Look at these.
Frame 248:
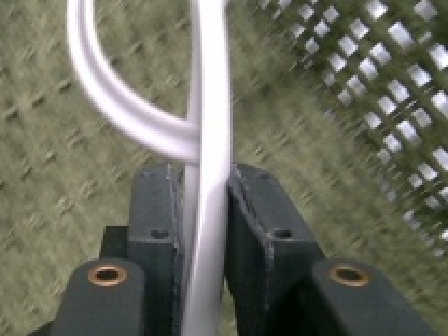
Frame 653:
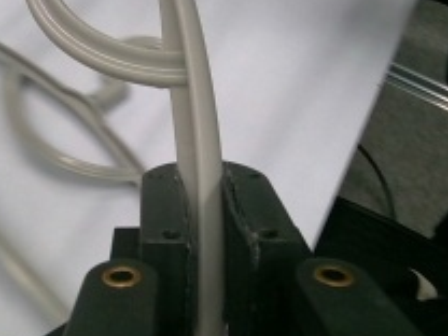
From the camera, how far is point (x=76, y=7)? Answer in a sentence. In camera coordinates, point (x=76, y=7) has a depth of 13.6 in.
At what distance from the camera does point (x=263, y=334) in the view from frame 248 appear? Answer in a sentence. The distance from the camera to point (x=263, y=334) in the view from frame 248 is 3.0 in.
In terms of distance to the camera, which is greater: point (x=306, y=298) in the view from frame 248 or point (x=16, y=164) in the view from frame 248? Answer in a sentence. In terms of distance to the camera, between point (x=306, y=298) in the view from frame 248 and point (x=16, y=164) in the view from frame 248 the larger belongs to point (x=16, y=164) in the view from frame 248.
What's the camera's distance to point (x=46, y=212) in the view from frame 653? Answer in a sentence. The range from the camera to point (x=46, y=212) in the view from frame 653 is 10.1 in.
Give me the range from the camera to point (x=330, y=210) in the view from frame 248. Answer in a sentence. The estimated depth of point (x=330, y=210) in the view from frame 248 from the camera is 8.3 in.
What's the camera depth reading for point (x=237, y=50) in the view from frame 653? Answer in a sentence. Point (x=237, y=50) in the view from frame 653 sits 14.0 in from the camera.
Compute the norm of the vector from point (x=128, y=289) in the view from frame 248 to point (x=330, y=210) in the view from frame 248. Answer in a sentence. The distance of point (x=128, y=289) in the view from frame 248 from point (x=330, y=210) in the view from frame 248 is about 6.2 in.
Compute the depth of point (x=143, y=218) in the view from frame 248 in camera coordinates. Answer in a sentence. Point (x=143, y=218) in the view from frame 248 lies at roughly 3.1 in from the camera.
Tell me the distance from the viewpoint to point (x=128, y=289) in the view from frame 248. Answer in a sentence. The distance from the camera to point (x=128, y=289) in the view from frame 248 comes out to 2.6 in.
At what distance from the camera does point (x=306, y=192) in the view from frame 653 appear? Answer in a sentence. From the lens, point (x=306, y=192) in the view from frame 653 is about 11.9 in away.
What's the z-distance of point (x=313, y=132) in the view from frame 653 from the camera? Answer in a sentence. The distance from the camera to point (x=313, y=132) in the view from frame 653 is 12.9 in.
